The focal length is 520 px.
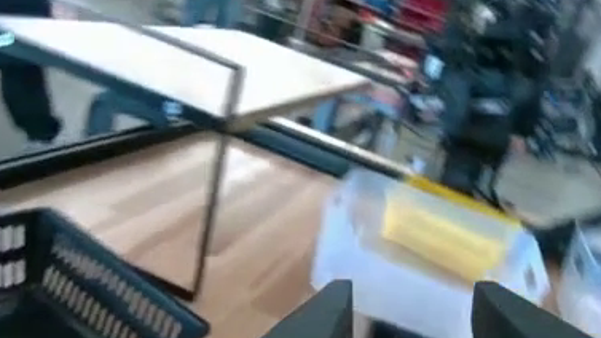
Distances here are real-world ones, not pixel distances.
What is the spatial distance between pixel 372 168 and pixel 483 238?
287 mm

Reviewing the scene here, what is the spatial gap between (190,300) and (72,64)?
0.179 meters

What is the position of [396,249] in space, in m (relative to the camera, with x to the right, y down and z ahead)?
(0.108, 0.091, 0.569)

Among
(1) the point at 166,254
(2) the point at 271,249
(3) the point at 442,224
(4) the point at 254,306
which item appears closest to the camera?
(4) the point at 254,306

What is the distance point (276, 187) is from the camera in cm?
64.5

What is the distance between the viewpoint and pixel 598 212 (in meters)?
0.646

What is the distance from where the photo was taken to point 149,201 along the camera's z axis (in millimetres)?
526

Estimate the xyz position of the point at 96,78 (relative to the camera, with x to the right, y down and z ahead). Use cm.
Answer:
(-13.0, -5.7, 36.1)

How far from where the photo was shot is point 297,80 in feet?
1.732

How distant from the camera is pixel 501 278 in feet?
1.684

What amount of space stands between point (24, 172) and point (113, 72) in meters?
0.197

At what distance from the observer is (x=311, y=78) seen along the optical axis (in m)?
0.561

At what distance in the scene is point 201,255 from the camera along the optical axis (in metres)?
0.379

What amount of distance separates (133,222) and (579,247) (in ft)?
1.480

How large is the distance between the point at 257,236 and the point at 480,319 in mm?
432

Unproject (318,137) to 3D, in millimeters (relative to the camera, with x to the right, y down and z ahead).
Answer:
(30, -49, 844)

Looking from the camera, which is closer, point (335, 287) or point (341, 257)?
point (335, 287)

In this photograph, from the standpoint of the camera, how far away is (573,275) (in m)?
0.514

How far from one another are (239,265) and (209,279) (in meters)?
0.039

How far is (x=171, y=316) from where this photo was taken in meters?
0.299

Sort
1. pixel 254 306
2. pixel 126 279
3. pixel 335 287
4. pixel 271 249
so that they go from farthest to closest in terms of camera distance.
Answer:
pixel 271 249 > pixel 254 306 > pixel 126 279 > pixel 335 287

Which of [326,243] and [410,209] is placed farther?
[410,209]

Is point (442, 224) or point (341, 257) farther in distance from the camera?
point (442, 224)
